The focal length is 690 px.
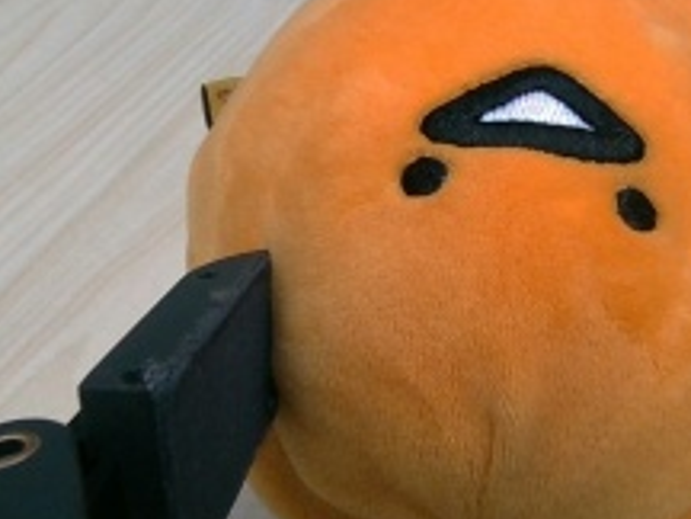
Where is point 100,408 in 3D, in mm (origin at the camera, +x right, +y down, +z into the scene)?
(-22, 13, 66)

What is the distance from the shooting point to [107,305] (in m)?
0.199

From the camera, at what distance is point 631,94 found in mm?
82

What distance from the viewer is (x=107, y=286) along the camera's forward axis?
203mm

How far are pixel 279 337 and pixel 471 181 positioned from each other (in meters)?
0.030

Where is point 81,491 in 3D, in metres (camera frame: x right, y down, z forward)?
(-0.021, 0.019, 0.060)

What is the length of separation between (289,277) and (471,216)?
2.4cm

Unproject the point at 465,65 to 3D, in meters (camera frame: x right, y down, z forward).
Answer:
(0.015, -0.024, 0.086)

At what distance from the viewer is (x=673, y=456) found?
77mm

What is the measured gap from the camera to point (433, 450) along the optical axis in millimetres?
78

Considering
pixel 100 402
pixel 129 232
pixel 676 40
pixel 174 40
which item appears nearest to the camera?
pixel 100 402

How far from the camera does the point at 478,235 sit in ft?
0.257

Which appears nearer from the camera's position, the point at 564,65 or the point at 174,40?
the point at 564,65

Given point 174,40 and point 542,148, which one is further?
point 174,40

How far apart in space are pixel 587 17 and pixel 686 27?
0.016m

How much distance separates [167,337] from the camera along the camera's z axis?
72 millimetres

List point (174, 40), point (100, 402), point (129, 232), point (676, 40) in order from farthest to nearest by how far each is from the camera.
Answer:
point (174, 40) > point (129, 232) > point (676, 40) > point (100, 402)

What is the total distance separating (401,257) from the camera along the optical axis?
0.264 feet

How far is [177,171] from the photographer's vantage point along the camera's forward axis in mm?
230

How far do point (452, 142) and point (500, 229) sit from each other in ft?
0.042

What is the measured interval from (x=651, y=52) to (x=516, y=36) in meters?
0.018

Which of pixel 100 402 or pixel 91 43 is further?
pixel 91 43

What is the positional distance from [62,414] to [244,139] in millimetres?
111
